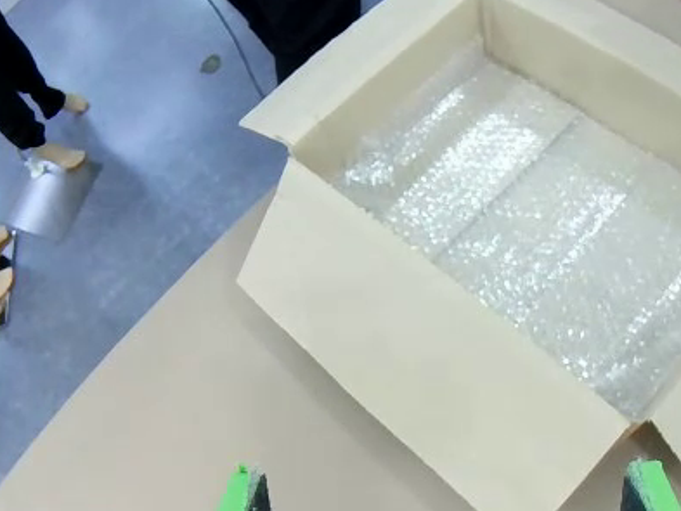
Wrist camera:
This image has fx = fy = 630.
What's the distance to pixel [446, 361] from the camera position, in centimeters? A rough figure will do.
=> 44 centimeters.
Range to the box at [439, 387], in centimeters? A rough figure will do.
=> 44 centimeters.
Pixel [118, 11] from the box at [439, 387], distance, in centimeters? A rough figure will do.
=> 253 centimeters.
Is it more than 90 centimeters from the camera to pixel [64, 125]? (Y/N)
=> Y.
